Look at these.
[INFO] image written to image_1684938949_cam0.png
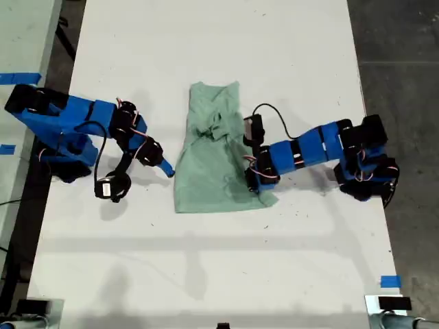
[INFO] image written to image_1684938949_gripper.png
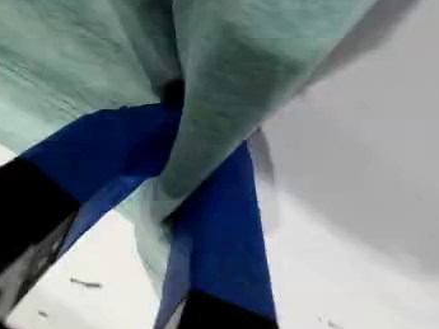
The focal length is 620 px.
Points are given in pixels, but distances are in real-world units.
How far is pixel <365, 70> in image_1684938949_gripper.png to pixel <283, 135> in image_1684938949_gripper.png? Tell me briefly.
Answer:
Roughly 0.028 m in a straight line.
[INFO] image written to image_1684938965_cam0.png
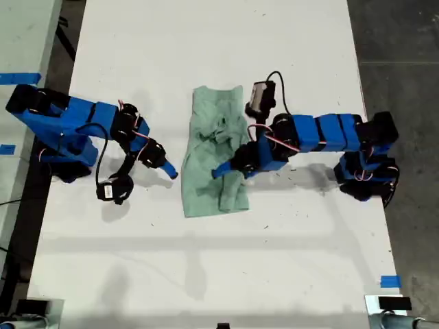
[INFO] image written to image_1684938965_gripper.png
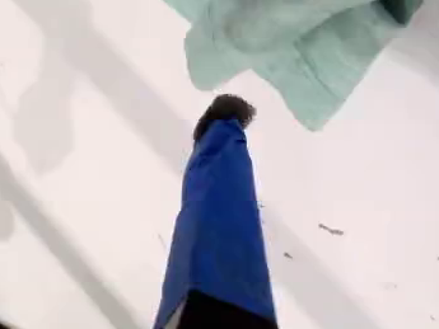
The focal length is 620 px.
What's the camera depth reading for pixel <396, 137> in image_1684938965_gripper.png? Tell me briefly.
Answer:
It's about 0.243 m away.
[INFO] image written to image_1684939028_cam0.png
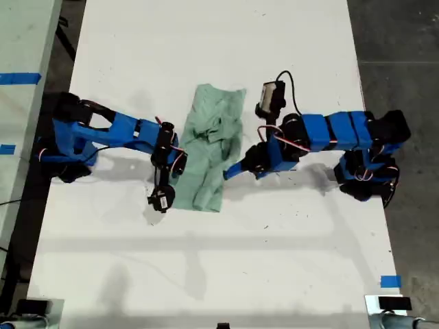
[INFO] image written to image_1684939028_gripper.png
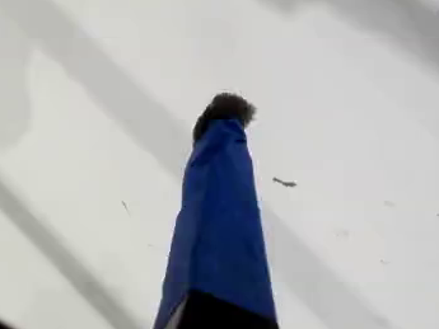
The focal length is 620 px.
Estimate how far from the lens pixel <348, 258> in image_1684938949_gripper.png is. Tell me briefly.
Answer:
Estimated at 0.188 m.
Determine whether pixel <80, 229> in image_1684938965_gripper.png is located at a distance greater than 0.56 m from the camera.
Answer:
no
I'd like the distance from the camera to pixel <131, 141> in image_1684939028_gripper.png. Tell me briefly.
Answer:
Depth: 0.318 m.
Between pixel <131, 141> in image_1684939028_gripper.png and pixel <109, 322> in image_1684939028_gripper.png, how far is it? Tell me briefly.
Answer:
0.158 m or so.
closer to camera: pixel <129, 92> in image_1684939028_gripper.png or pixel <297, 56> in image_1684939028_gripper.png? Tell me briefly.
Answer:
Pixel <297, 56> in image_1684939028_gripper.png is in front.
